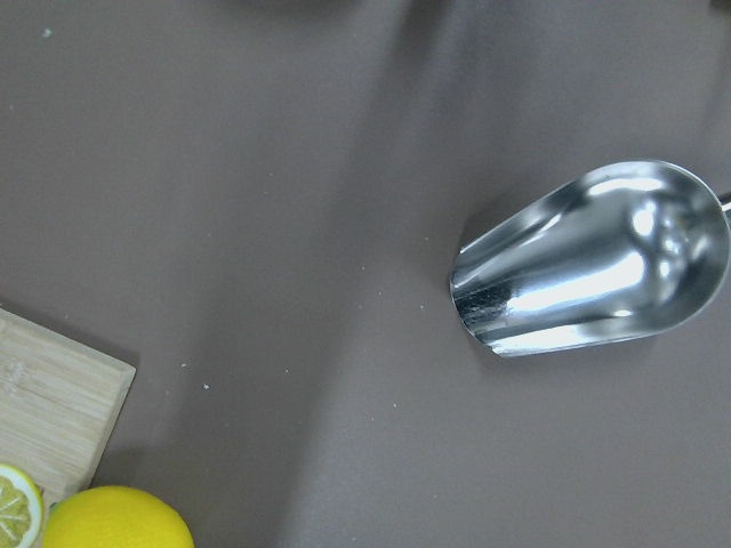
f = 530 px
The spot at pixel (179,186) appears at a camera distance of 332 millimetres.
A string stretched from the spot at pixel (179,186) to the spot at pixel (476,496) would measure 266 millimetres.
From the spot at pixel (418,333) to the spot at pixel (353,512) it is 117 millimetres.
